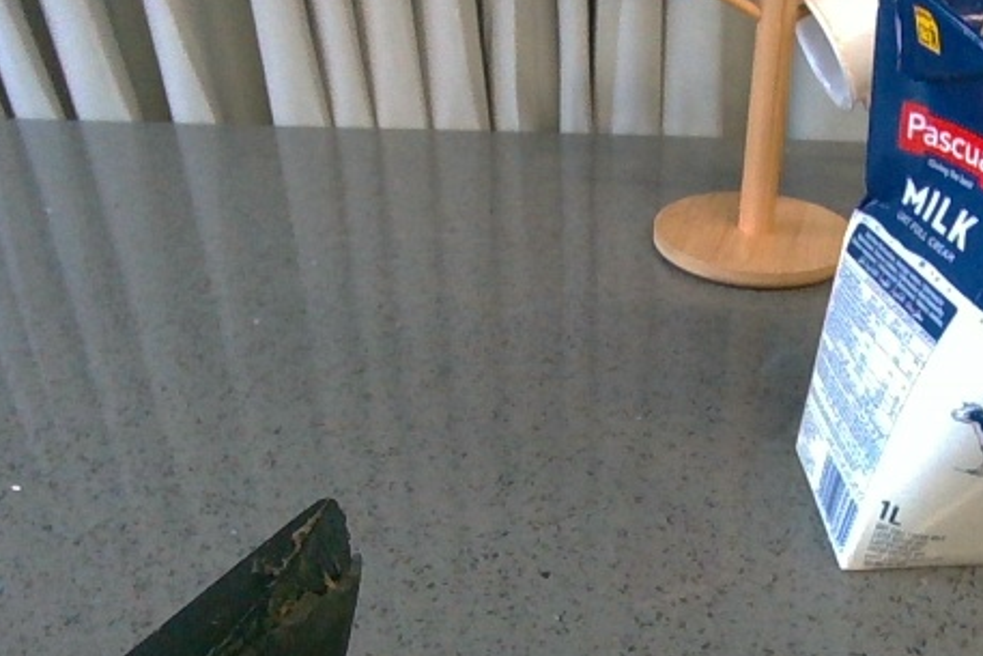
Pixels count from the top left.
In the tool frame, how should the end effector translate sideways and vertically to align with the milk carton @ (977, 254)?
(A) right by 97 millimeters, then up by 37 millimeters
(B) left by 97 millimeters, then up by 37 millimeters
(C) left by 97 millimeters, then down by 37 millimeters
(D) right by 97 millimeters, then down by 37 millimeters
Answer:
D
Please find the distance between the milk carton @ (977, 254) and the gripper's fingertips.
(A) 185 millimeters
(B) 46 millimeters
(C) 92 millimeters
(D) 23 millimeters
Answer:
A
